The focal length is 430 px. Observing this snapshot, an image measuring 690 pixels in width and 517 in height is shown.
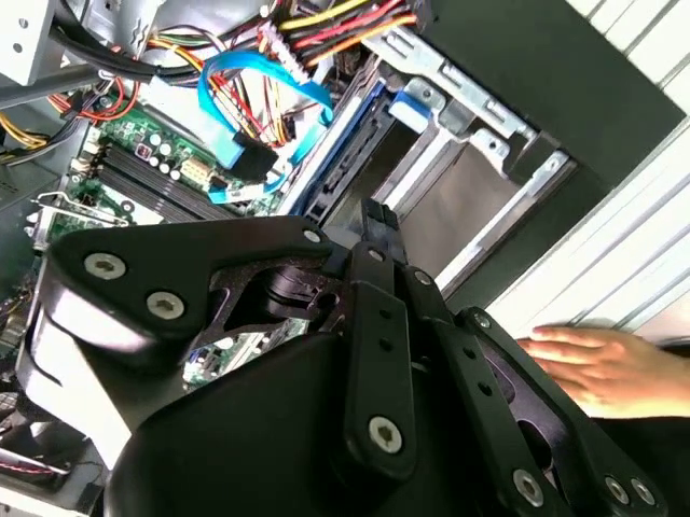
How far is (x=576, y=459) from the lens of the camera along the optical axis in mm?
88

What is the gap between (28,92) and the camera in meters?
0.23

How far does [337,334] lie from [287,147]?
0.26m

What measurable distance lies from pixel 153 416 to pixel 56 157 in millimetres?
370

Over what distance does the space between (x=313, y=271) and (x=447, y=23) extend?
10.1 cm

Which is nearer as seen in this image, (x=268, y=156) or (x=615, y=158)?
(x=268, y=156)

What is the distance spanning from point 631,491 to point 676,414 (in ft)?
1.36

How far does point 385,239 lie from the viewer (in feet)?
0.47

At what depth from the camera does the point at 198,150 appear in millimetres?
330

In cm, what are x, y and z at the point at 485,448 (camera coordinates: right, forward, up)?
(2.4, 7.2, -3.3)

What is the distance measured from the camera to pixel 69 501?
0.31 metres

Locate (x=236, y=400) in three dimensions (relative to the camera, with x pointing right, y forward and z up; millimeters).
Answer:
(-17, 67, -23)

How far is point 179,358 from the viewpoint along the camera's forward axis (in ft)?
0.24

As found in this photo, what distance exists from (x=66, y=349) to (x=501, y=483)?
73 mm

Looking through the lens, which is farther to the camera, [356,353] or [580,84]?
[580,84]

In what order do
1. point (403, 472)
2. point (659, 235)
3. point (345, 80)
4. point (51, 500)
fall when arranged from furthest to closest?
point (659, 235), point (51, 500), point (345, 80), point (403, 472)

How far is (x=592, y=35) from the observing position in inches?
5.74

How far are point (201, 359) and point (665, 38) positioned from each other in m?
0.47

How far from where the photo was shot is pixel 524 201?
0.595ft

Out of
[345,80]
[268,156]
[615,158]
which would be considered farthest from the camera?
[345,80]

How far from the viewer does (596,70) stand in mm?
151

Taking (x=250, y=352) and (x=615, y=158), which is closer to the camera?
(x=615, y=158)

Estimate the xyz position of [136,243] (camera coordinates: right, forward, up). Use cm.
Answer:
(-3.9, 8.0, 0.2)
